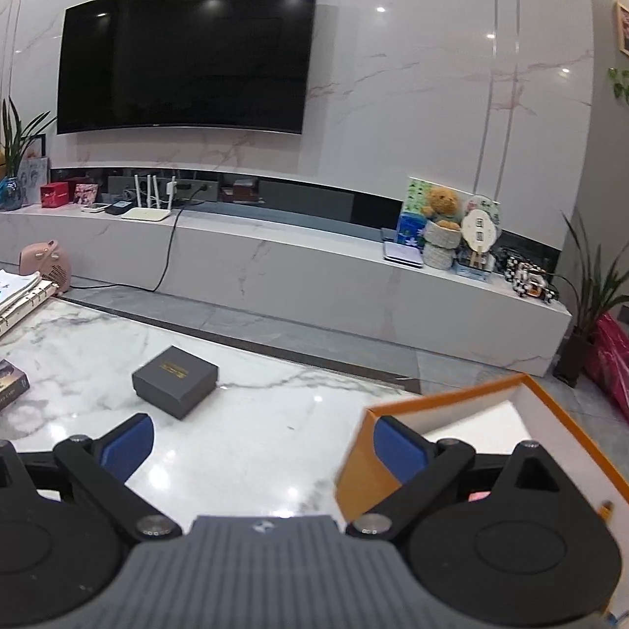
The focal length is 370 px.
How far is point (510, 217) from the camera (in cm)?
119.8
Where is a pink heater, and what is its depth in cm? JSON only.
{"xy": [45, 261], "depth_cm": 130.6}
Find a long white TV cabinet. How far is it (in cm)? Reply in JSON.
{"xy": [271, 266], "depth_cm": 131.6}
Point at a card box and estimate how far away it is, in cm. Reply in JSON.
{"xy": [1, 391], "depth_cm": 35.0}
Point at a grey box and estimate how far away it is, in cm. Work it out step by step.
Pixel: (176, 381)
Endpoints: (146, 363), (205, 398)
Apparent size = √((205 - 146)² + (398 - 363)²) = 69 px
Physical size ≈ 8.0 cm
Distance from the camera = focal length × physical size / apparent size = 370 × 8.0 / 69 = 42.9 cm
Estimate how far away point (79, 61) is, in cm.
118.9
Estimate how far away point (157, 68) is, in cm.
116.5
